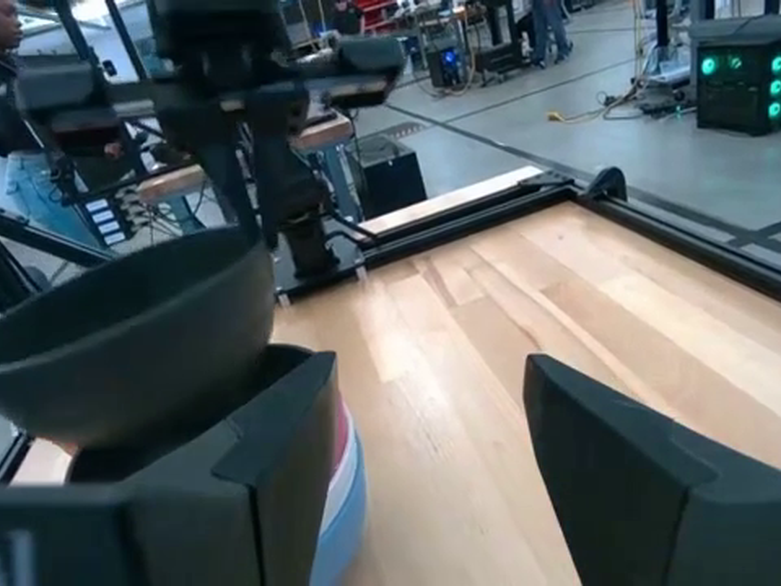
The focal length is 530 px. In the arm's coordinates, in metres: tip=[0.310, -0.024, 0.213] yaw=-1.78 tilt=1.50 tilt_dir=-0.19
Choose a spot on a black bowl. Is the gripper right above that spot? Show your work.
Black bowl: at (121, 357)
Where the gripper would land: below the picture
Error right in the picture ≈ -0.121 m
Error up in the picture ≈ 0.080 m
Picture right, in the arm's axes = (cos(yaw), sin(yaw)) = (cos(-1.78), sin(-1.78)) = (-0.208, -0.978)
Picture up, in the arm's axes = (-sin(yaw), cos(yaw)) = (0.978, -0.208)
Move = error right × picture right + error up × picture up = -0.121 × (-0.208, -0.978) + 0.080 × (0.978, -0.208) = (0.103, 0.102) m
New position = tip + move = (0.310, -0.024) + (0.103, 0.102) = (0.413, 0.078) m
Distance to move = √(0.103² + 0.102²) = 0.145 m
Lined up (within 0.02 m)? 0.145 ≥ 0.02, so no
